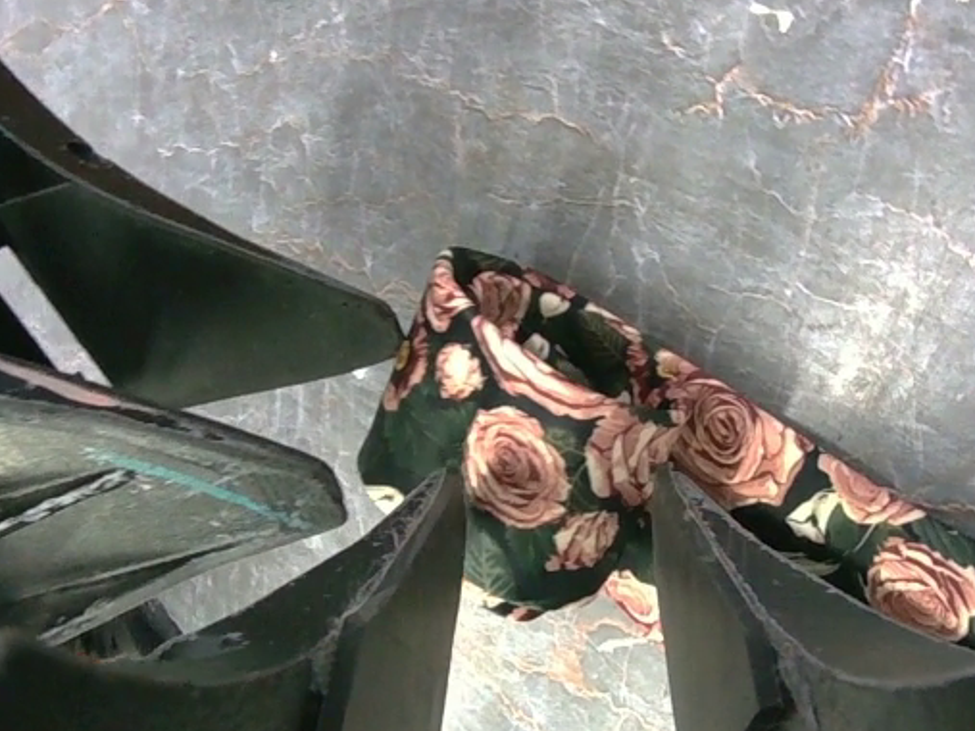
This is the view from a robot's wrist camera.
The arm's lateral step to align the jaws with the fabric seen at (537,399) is 0.003 m left.
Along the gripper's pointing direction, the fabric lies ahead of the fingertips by 0.012 m.
